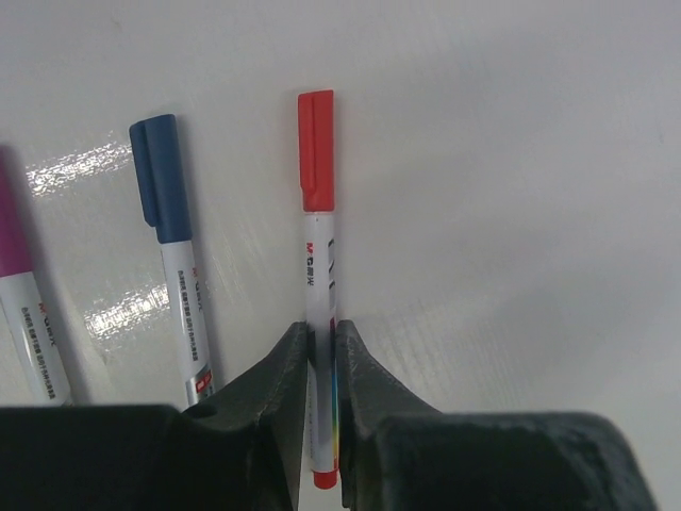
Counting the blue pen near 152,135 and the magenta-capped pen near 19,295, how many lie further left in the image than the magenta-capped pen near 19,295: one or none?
none

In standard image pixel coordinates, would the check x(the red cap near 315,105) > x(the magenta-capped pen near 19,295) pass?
yes

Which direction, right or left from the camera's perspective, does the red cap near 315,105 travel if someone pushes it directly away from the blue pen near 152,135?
right

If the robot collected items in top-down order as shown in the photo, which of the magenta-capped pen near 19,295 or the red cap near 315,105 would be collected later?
the magenta-capped pen

